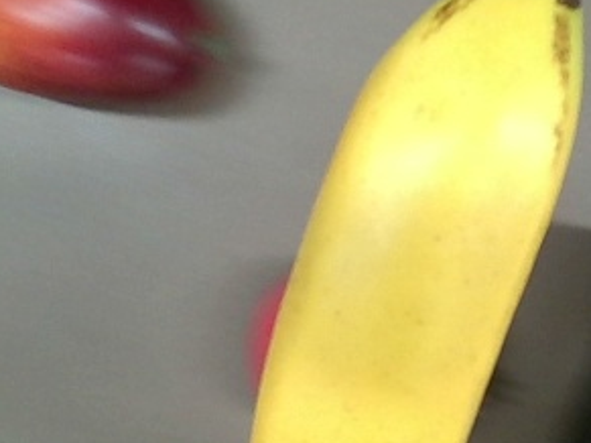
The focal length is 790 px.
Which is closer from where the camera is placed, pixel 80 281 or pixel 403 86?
pixel 403 86

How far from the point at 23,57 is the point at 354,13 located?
0.135 metres

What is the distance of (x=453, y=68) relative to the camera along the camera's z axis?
10.9 cm

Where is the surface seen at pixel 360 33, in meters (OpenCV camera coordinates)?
(0.029, -0.081, 0.348)

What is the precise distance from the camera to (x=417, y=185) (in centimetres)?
10.8

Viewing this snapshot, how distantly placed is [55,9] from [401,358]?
24.6 cm

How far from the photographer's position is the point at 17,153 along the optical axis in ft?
1.235

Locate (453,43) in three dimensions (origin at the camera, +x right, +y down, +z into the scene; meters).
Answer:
(0.022, -0.025, 0.110)

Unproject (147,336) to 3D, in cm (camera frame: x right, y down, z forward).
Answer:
(-6.7, 5.3, 37.1)

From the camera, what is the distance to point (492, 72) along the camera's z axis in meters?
0.107

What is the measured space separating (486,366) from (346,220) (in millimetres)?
31

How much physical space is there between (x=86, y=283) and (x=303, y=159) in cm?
11.6

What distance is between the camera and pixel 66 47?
317 millimetres

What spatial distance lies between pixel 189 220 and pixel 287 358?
0.817 feet

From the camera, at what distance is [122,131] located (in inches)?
14.49

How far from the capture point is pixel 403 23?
1.133 ft

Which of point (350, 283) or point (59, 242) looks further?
point (59, 242)

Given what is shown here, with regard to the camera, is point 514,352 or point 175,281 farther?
point 175,281

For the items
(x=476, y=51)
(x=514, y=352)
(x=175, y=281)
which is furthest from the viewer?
(x=175, y=281)

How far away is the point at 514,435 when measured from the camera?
34.4 centimetres

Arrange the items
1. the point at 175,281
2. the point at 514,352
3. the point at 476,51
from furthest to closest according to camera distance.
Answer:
the point at 175,281, the point at 514,352, the point at 476,51

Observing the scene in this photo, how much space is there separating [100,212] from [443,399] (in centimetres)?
28.0

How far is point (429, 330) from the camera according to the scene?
4.38 inches
